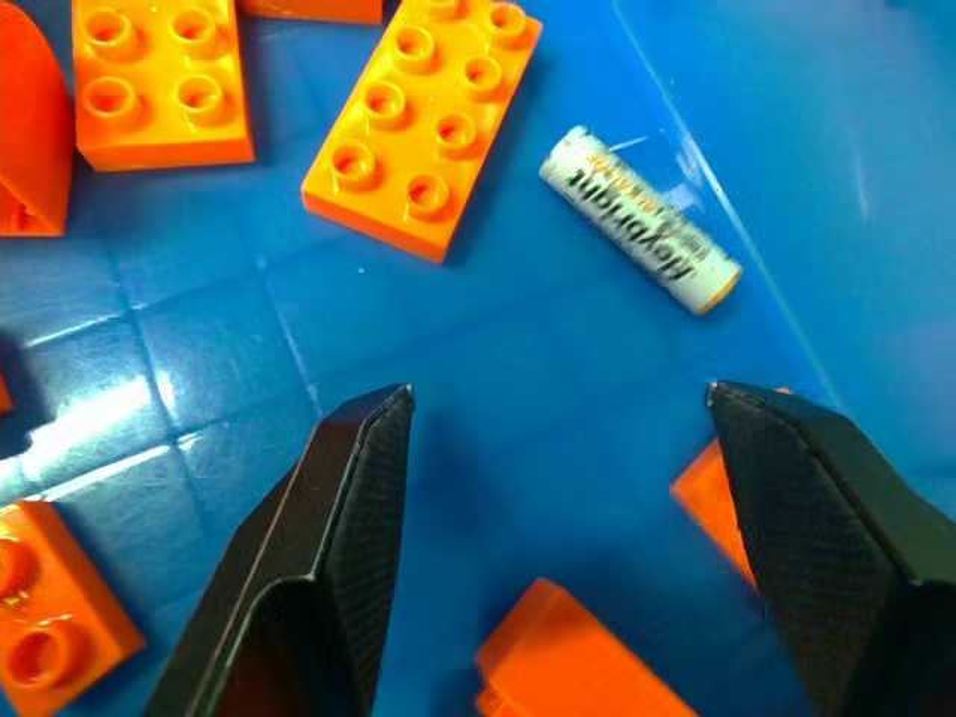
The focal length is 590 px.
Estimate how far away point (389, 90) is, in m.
0.12
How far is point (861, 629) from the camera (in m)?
0.06
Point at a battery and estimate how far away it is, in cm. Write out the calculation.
Location: (640, 220)
Edge pixels: (555, 144), (724, 296)
Apparent size = √((724 − 555)² + (296 − 144)²) = 227 px
True size ≈ 4.7 cm
Depth = focal length × true size ÷ apparent size = 590 × 4.7 ÷ 227 = 12.2 cm
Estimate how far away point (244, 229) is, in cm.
11.7
